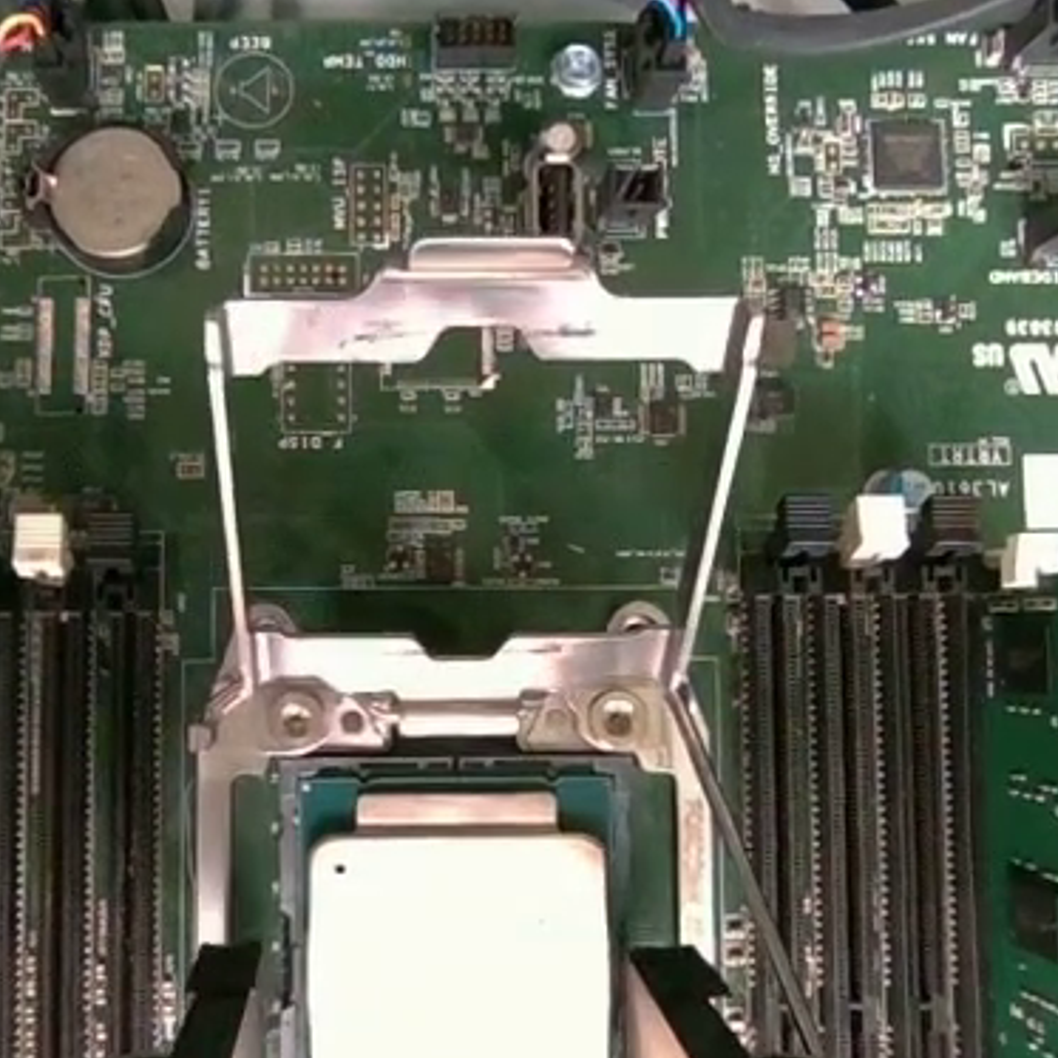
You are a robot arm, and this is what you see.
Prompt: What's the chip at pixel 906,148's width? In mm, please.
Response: 12 mm.

